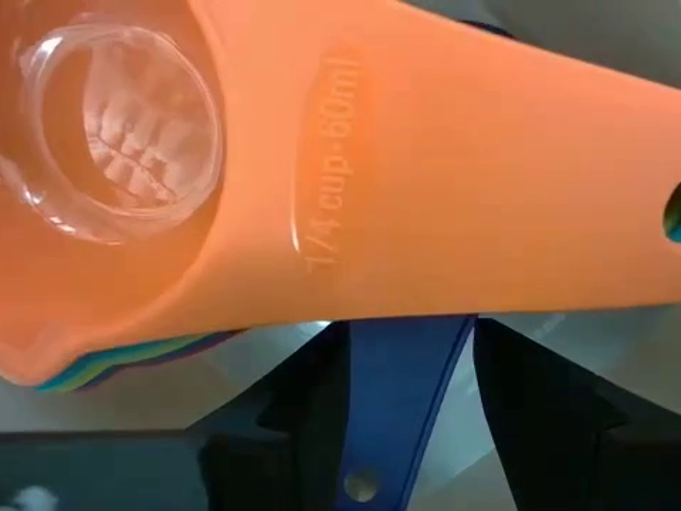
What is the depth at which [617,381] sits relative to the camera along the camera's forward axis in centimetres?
12.6

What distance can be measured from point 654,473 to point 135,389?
0.143 metres

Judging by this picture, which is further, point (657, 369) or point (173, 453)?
point (657, 369)

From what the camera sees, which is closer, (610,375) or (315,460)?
(315,460)

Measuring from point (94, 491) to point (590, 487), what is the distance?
58mm

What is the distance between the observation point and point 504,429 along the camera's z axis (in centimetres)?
8.5

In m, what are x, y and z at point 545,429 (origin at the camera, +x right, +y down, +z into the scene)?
(0.032, 0.027, 0.070)

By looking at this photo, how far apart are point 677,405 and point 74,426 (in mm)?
187

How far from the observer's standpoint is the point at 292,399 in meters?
0.067

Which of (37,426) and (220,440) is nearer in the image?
(220,440)

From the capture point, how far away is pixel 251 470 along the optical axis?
1.68 inches

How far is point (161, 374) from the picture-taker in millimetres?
146

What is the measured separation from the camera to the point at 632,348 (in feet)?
0.404

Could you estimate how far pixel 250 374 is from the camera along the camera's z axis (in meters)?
0.141

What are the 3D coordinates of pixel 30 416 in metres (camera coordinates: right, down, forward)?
(-0.102, 0.053, 0.157)

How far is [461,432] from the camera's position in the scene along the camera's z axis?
0.137 metres

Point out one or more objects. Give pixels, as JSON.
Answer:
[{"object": "orange cup", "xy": [335, 185]}]

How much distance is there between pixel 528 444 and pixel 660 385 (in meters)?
0.077
